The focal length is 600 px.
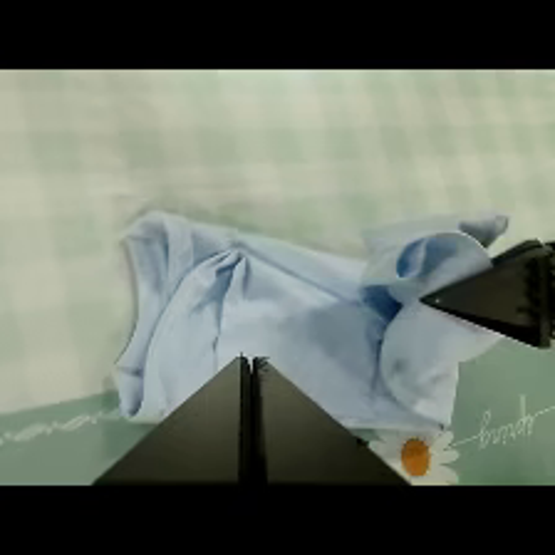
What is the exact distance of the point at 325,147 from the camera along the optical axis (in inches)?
25.63

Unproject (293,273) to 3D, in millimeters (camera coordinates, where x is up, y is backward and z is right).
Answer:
(13, -596, 35)

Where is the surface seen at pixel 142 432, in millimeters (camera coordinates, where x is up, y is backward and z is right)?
(-120, -491, -96)

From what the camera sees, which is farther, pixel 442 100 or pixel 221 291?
pixel 442 100

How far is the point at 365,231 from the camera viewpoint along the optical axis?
2.105 feet

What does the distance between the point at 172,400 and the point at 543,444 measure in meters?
0.462

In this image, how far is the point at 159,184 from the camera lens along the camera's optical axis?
55.0cm

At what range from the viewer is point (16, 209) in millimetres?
485

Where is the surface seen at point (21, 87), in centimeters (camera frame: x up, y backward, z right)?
(17.1, -51.0, -20.4)

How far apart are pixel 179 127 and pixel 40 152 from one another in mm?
134

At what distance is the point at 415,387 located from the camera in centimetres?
55.8

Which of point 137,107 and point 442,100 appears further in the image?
point 442,100

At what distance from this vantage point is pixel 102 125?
538 millimetres

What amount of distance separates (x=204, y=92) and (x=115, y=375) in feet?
0.970

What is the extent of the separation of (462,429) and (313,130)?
364 millimetres

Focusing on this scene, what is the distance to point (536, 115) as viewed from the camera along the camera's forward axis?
0.855 m

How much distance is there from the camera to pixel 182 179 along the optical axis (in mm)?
562

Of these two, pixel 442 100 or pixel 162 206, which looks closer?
pixel 162 206

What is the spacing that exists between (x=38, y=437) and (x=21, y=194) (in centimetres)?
19.7

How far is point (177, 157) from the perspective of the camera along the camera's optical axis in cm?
56.5

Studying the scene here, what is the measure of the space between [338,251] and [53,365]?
12.17 inches
